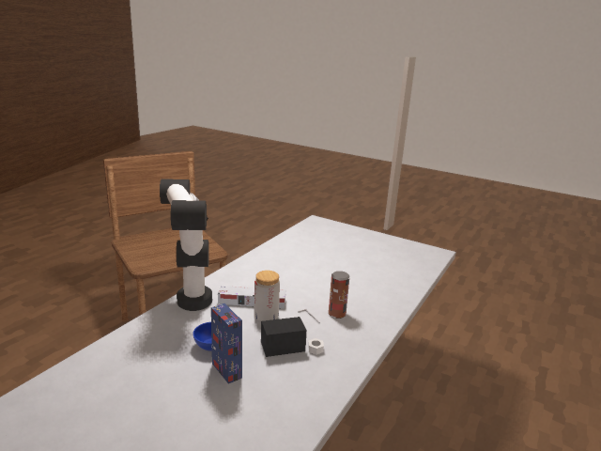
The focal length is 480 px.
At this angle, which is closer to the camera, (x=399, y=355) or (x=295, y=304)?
(x=295, y=304)

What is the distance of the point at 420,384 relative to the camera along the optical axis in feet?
7.040

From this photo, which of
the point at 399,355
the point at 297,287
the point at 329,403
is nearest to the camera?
the point at 329,403

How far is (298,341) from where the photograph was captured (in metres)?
1.242

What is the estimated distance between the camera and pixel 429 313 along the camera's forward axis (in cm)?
269.9

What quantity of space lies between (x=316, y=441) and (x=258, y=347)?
0.337 metres

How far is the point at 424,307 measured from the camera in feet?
9.030

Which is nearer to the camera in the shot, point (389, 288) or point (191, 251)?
point (191, 251)

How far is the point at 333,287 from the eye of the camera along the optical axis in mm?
1377

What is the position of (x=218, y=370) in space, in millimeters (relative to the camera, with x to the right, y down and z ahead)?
(-199, 352, 1171)

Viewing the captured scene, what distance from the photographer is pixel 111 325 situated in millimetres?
2441

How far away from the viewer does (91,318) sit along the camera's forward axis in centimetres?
248.5

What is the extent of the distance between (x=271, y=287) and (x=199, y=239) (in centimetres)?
23.9

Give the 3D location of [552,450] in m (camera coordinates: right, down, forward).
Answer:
(0.961, 0.857, 1.839)

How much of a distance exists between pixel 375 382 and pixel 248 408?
120.2cm

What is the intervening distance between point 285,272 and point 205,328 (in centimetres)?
44.5

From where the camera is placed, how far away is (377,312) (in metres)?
1.457
